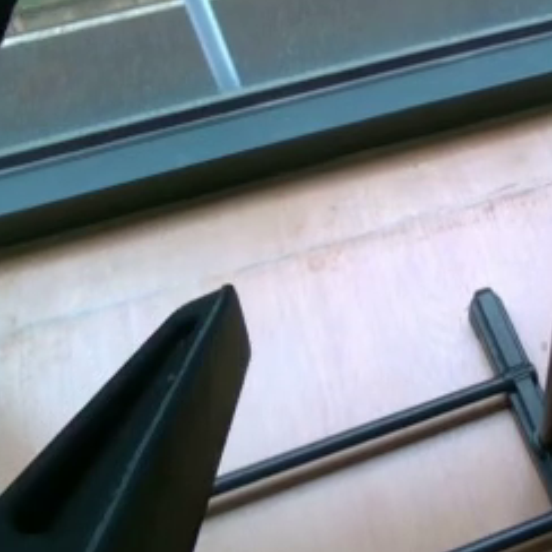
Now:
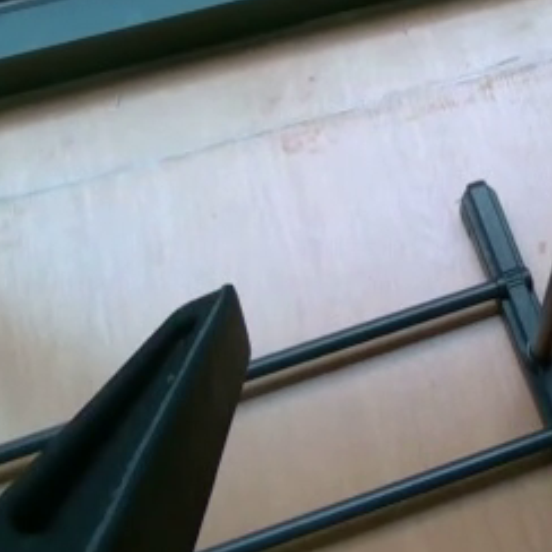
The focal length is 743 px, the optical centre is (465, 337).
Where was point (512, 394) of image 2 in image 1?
[523, 480]
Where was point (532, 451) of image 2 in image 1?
[544, 531]
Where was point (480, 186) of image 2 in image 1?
[486, 293]
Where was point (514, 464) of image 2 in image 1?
[527, 546]
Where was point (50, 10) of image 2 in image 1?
[108, 158]
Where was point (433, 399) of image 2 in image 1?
[448, 486]
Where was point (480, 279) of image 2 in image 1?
[489, 375]
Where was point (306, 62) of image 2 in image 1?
[328, 194]
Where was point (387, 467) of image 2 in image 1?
out of view
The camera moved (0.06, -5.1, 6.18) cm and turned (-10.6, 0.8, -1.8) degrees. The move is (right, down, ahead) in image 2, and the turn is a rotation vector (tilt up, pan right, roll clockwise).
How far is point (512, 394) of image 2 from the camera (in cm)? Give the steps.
In image 1: (523, 480)
Lens distortion: small
Corrected for the turn = (523, 480) rotated by (10.6, -0.8, 1.8) degrees = (509, 342)
Shift in y = 342 - 394 = -52 px
Pixels from centre = 342 - 337 = 5 px
Depth = (focal length × move down - pixels from centre × move ahead) / shift = (743 × (-5.1) - 5 × 6.18) / (-52) = (-3789.3 - 30.9) / (-52) = -3820.2 / (-52) = 73.5 cm
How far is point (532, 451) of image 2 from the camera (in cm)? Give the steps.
In image 1: (544, 531)
Lens distortion: small
Corrected for the turn = (544, 531) rotated by (10.6, -0.8, 1.8) degrees = (527, 391)
Shift in y = 391 - 451 = -60 px
Pixels from centre = 391 - 337 = 54 px
Depth = (focal length × move down - pixels from centre × move ahead) / shift = (743 × (-5.1) - 54 × 6.18) / (-60) = (-3789.3 - 333.72) / (-60) = -4123.02 / (-60) = 68.7 cm
